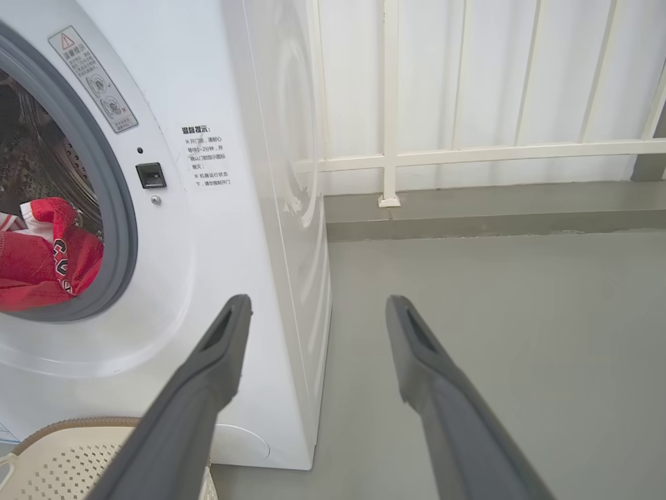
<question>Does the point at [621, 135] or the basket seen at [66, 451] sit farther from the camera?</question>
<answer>The point at [621, 135].</answer>
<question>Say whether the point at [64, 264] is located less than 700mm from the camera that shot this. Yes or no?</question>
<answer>Yes.</answer>
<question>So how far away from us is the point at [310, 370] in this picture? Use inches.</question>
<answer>Approximately 19.6in.</answer>
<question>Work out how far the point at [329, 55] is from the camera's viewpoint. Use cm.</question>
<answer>Approximately 115.0cm.</answer>
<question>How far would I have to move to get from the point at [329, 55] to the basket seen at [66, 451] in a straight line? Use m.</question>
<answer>Approximately 1.226m.</answer>
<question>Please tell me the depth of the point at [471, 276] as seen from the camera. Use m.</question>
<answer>Approximately 0.961m.</answer>
